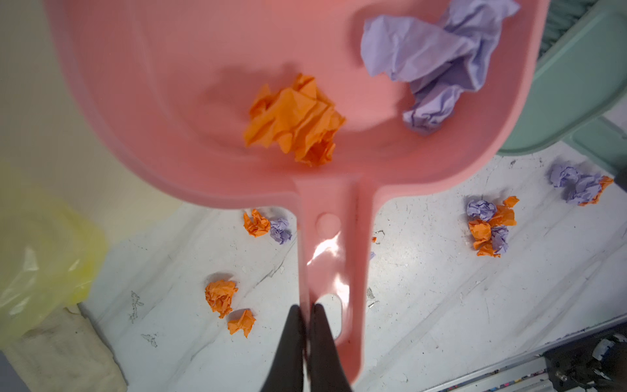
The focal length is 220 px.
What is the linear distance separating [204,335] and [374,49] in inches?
15.91

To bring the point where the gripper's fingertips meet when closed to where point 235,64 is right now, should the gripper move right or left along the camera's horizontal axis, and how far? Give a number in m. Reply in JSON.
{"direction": "left", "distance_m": 0.029}

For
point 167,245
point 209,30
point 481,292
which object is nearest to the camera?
point 209,30

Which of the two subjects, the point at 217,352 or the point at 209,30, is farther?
the point at 217,352

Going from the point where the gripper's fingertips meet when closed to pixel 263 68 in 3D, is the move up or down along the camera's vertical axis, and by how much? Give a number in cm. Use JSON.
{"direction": "up", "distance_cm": 10.0}

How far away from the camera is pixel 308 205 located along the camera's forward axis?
0.254 feet

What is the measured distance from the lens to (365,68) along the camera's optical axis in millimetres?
99

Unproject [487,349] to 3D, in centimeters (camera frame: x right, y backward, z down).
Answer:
(29.6, -36.4, 23.9)

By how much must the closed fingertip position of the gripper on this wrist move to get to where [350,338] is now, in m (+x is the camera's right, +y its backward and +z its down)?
(0.019, 0.002, 0.006)

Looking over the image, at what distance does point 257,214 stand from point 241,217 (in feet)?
0.093

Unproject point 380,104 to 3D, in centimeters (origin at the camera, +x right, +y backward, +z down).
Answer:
(3.4, -10.4, -3.9)

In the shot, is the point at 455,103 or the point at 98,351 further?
the point at 98,351

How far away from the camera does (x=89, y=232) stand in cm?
15.4

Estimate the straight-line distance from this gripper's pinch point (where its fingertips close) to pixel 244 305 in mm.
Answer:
281

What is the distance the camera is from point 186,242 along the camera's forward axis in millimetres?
320

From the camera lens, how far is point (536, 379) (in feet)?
1.239

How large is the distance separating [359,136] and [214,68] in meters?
0.067

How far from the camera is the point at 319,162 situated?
0.091m

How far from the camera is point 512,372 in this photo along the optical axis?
374mm

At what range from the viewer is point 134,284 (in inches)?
12.77

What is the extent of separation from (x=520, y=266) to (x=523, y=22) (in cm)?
41.4

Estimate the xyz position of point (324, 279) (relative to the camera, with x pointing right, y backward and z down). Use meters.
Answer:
(0.006, -0.087, 0.031)

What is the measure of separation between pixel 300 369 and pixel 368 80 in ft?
0.353

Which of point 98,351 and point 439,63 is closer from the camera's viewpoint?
point 439,63

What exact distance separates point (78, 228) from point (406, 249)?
360 millimetres

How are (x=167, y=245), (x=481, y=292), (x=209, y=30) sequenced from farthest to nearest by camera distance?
(x=481, y=292) > (x=167, y=245) > (x=209, y=30)

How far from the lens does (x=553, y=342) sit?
14.52 inches
